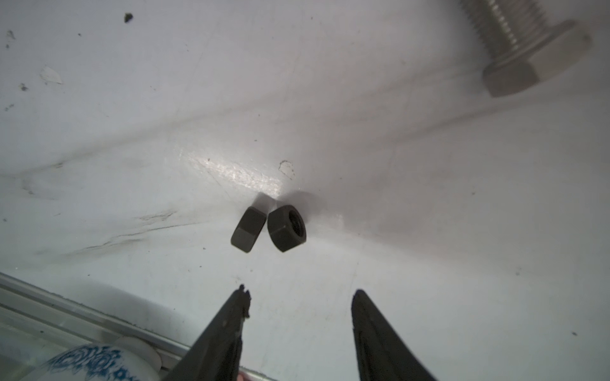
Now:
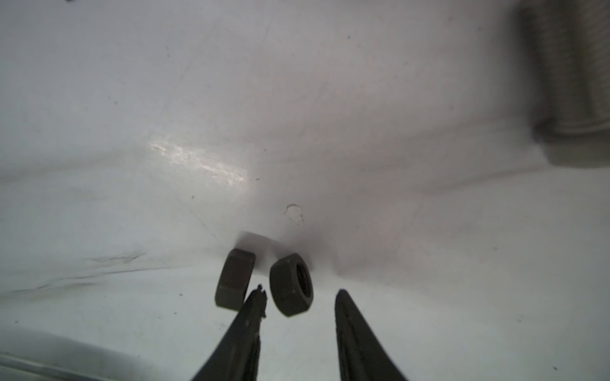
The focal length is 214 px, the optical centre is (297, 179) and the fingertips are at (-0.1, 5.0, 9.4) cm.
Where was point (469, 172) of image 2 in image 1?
[430, 119]
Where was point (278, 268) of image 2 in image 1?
[273, 213]
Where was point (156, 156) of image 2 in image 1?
[182, 128]
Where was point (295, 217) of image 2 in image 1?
[288, 171]
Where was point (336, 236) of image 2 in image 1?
[323, 188]
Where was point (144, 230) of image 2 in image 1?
[175, 190]
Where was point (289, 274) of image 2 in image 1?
[282, 216]
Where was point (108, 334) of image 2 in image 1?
[151, 287]
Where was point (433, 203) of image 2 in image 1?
[403, 152]
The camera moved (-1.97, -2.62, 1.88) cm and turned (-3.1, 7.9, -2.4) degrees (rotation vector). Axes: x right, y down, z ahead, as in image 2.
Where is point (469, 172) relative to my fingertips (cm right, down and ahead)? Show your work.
Same point in image 1: (430, 119)
Lens distortion: small
Corrected for the turn = (430, 119) rotated by (3.1, -7.9, 2.4) degrees = (396, 116)
Shift in x = 396 − 469 = -73 px
Pixels from centre = 396 − 297 = 99 px
Depth = (focal length × move right − pixels from centre × move ahead) ÷ shift = (214 × (-1.97) − 99 × 1.88) ÷ (-73) = (-421.58 − 186.12) ÷ (-73) = -607.7 ÷ (-73) = 8.3 cm
Right of the camera = (x − centre x) × depth ÷ focal length = (469 − 297) × 8.3 ÷ 214 = 6.7 cm
Down from the camera = (y − centre y) × depth ÷ focal length = (172 − 179) × 8.3 ÷ 214 = -0.3 cm
From the fingertips = (right, down, depth) − fingertips = (6.7, -0.3, 8.3) − (-0.1, 5.0, 9.4) = (6.8, -5.3, -1.1) cm
Would closing now pinch that exact spot? no
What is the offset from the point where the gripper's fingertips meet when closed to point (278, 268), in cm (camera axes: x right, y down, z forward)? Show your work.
Same point in image 1: (273, 213)
Lens distortion: small
Corrected for the turn = (273, 213) rotated by (3.1, -7.9, 2.4) degrees = (242, 200)
Shift in y = 200 − 268 = -68 px
Pixels from centre = 200 − 179 = 21 px
Depth = (focal length × move down − pixels from centre × move ahead) ÷ shift = (214 × (-2.62) − 21 × 1.88) ÷ (-68) = (-560.68 − 39.48) ÷ (-68) = -600.16 ÷ (-68) = 8.8 cm
Right of the camera ≈ -0.8 cm
Down from the camera ≈ 3.4 cm
From the fingertips = (right, down, depth) − fingertips = (-0.8, 3.4, 8.8) − (-0.1, 5.0, 9.4) = (-0.7, -1.6, -0.6) cm
Would closing now pinch that exact spot? maybe
